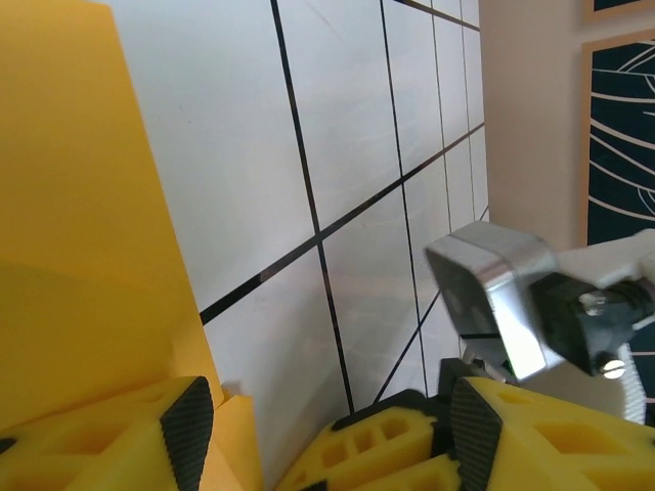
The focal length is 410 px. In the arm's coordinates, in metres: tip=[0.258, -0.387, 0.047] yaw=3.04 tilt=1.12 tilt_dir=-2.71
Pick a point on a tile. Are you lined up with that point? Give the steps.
Tile: pixel (269, 340)
Spot straight below the gripper: (214, 372)
Gap right in the image ≈ 0.026 m
Gap up in the image ≈ 0.004 m
Image right, in the arm's axes = (cos(yaw), sin(yaw)) = (cos(3.04), sin(3.04)) = (-0.995, 0.101)
Image up, in the arm's axes = (-sin(yaw), cos(yaw)) = (-0.101, -0.995)
Move = gap right * image right + gap up * image up = 0.026 * (-0.995, 0.101) + 0.004 * (-0.101, -0.995) = (-0.026, -0.001) m
New position = tip + move = (0.258, -0.387) + (-0.026, -0.001) = (0.232, -0.388) m
Length of the move = sqrt((-0.026)^2 + (-0.001)^2) = 0.026 m
Lined up (within 0.02 m)? 0.026 >= 0.02, so no
